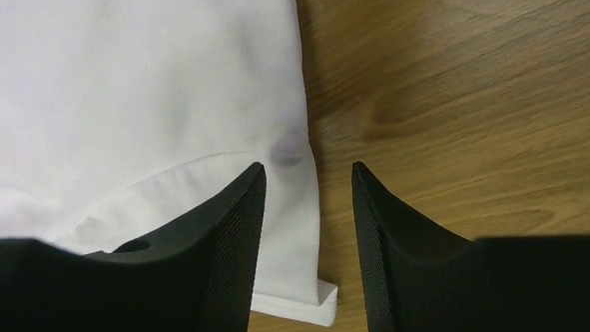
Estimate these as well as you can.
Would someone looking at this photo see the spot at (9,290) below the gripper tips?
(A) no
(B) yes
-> (B)
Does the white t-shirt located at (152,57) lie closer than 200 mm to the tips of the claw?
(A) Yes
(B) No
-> (A)
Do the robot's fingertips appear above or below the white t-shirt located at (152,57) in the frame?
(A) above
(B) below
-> (B)
